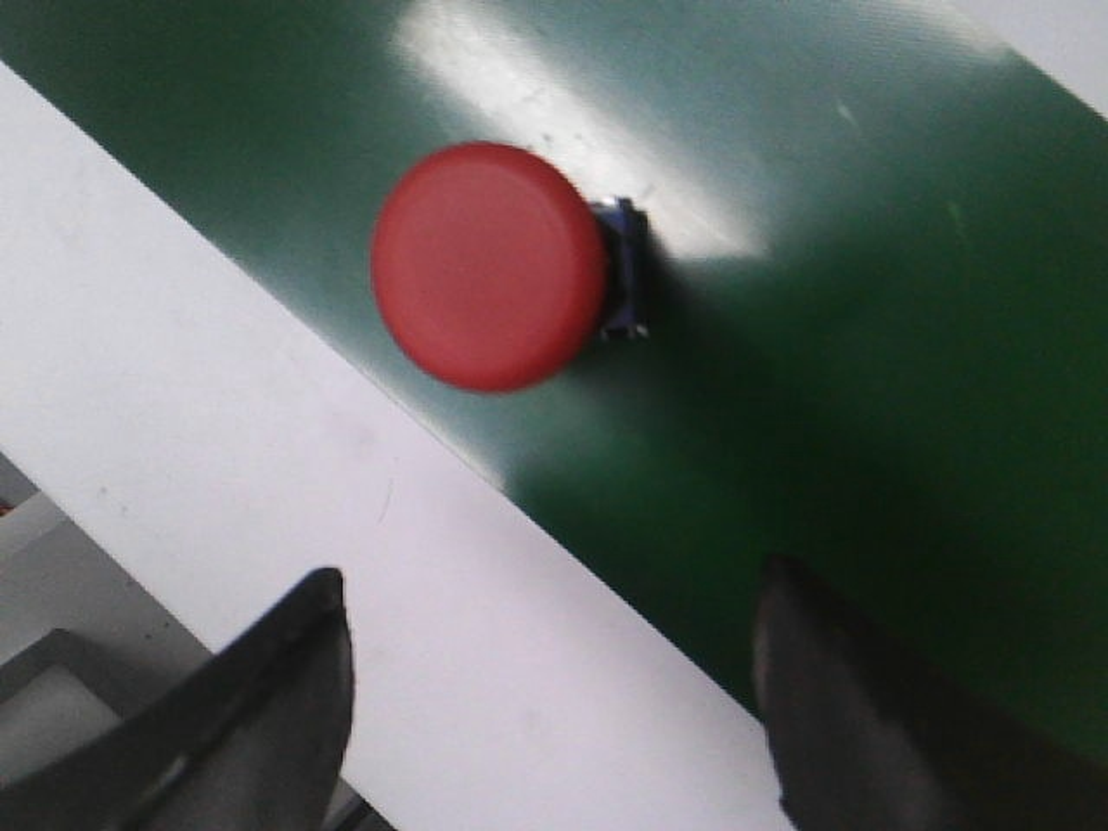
**Question:** Depth estimate for the red button at column 487, row 251, please. In centimetres, please. Tell me briefly.
**Answer:** Somewhere near 13.4 centimetres.

**Question:** would the red button at column 487, row 251 be more than 7 centimetres across
Yes or no?
**Answer:** no

